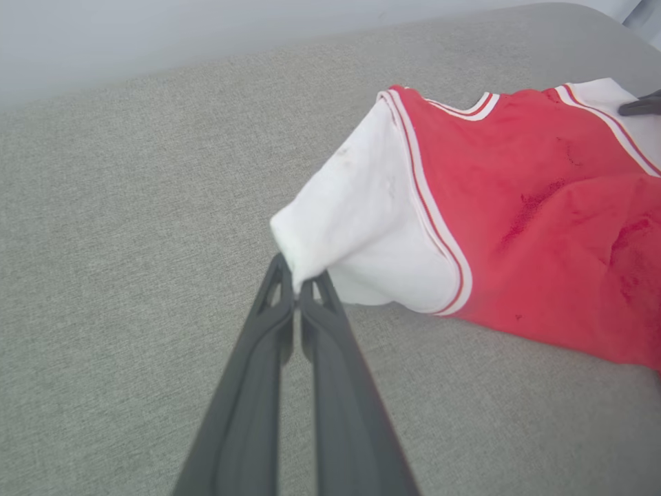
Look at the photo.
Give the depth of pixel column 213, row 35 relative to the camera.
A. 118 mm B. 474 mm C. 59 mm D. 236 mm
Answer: B.
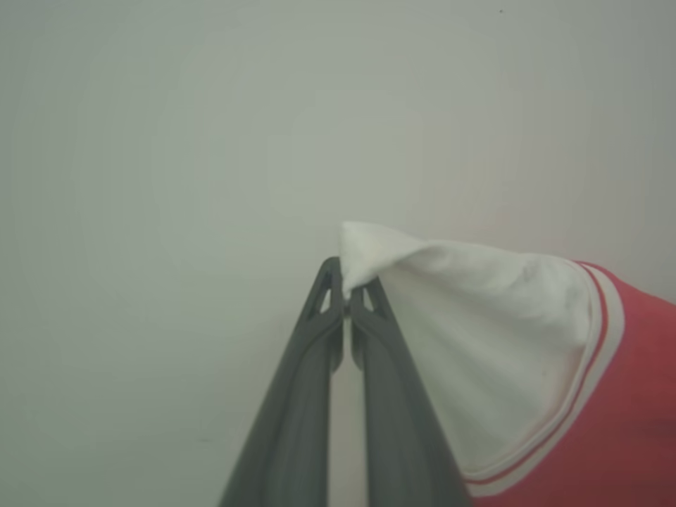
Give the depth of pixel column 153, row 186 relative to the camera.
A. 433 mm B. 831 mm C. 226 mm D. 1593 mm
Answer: C.
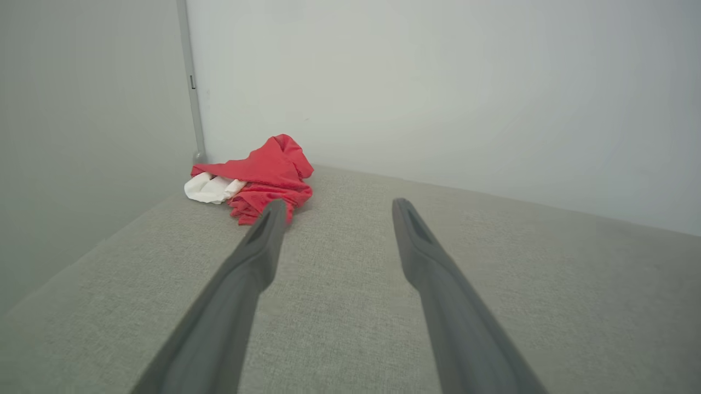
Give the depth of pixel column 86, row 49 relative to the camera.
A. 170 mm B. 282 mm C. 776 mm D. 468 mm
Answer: D.
